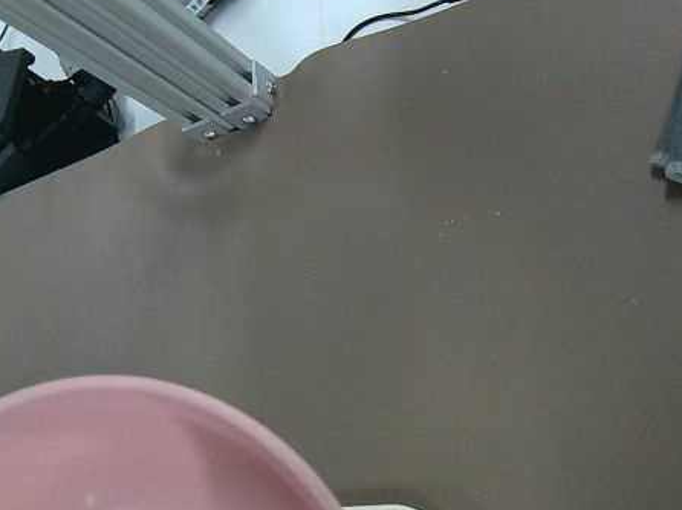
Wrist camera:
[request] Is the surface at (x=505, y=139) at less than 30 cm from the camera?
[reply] No.
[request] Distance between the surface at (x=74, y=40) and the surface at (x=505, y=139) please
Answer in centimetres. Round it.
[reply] Just about 24 cm.
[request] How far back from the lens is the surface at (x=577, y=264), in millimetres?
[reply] Roughly 356 mm.
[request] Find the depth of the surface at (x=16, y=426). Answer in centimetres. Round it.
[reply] The surface at (x=16, y=426) sits about 19 cm away.
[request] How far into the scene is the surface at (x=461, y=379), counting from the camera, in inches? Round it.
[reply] The surface at (x=461, y=379) sits about 15 in away.
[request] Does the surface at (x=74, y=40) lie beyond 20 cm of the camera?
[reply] Yes.
